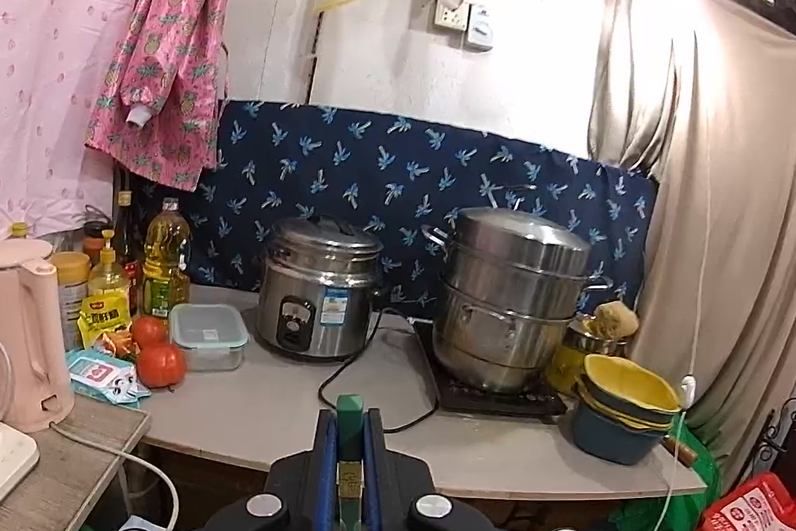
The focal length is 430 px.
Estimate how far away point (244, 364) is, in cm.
83.6
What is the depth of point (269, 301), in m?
0.864
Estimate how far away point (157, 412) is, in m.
0.642
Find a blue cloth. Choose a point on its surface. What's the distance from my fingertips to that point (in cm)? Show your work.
Where the fingertips would meet: at (348, 421), depth ≈ 13.1 cm
Blue cloth: at (389, 174), depth ≈ 102.1 cm
Ahead = object depth − fingertip depth = 102.1 − 13.1 = 89.0 cm
Right of the fingertips ≈ 9.9 cm
Down from the fingertips ≈ -36.2 cm
Distance = √(ahead² + right² + down²) = √(89.0² + 9.9² + (-36.2)²) = 96.6 cm
